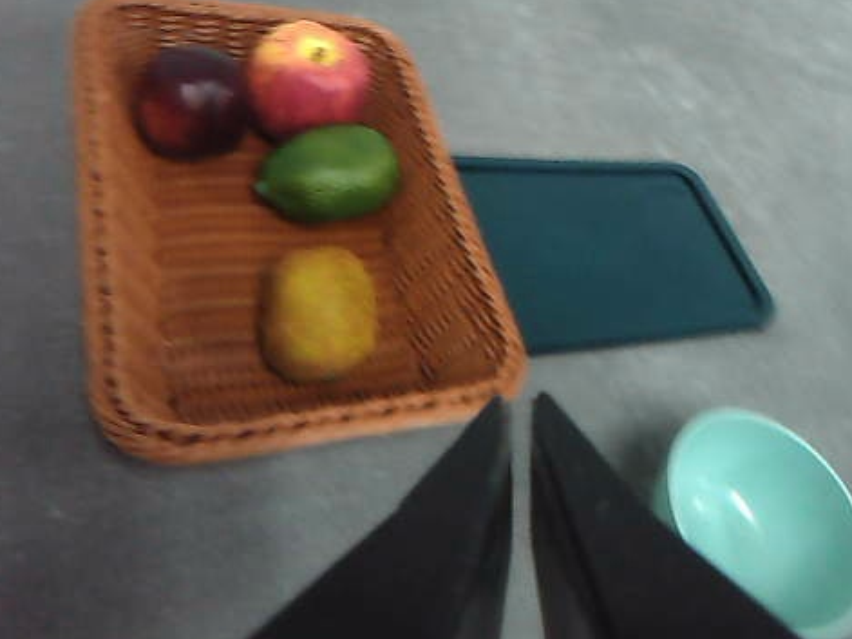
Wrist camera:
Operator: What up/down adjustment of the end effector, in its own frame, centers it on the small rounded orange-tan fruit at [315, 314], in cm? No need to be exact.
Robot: down 11 centimetres
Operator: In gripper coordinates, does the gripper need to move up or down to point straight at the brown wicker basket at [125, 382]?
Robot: down
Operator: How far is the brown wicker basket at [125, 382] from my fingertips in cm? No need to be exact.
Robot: around 27 centimetres
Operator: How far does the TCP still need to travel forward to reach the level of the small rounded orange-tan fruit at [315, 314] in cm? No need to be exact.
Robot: around 25 centimetres
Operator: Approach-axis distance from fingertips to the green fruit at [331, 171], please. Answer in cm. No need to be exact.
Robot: around 33 centimetres
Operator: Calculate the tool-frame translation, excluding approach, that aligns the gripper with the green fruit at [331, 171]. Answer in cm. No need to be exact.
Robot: left 11 centimetres, down 6 centimetres
